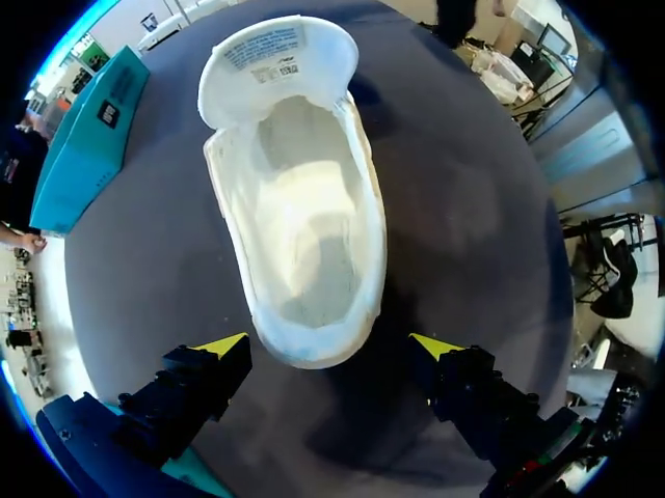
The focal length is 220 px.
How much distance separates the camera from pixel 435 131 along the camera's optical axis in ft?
0.689

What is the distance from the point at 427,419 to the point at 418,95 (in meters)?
0.397

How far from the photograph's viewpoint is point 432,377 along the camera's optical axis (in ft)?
0.246

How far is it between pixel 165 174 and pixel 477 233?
385 mm

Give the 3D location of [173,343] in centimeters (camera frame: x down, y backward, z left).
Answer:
(10.7, -19.5, 18.7)

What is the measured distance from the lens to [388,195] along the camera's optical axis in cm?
20.3

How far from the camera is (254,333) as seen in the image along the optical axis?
0.638 feet

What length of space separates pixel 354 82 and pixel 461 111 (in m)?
0.150

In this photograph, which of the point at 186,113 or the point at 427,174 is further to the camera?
the point at 186,113

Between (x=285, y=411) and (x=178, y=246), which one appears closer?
(x=285, y=411)

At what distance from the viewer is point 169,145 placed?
0.223 m

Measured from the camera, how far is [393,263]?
19.7 centimetres

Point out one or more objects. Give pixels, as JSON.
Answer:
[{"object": "shoe", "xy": [301, 228]}, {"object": "teal box", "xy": [88, 136]}]

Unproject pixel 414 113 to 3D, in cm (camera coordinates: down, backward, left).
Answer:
(-17.1, -21.3, -10.1)

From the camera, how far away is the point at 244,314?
196 mm

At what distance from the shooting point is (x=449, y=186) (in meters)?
0.203

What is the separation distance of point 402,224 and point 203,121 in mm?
289
